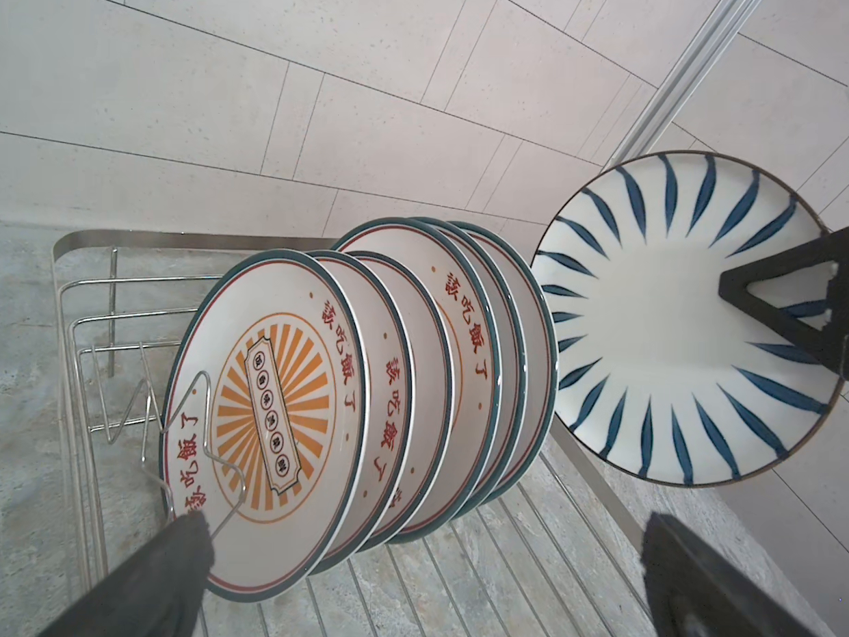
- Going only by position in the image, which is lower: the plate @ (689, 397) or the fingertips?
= the fingertips
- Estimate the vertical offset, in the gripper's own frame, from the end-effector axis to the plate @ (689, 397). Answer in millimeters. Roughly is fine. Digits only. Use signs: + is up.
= -110
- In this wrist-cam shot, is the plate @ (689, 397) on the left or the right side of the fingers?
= right
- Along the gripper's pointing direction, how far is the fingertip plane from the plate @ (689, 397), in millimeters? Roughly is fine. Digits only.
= 167
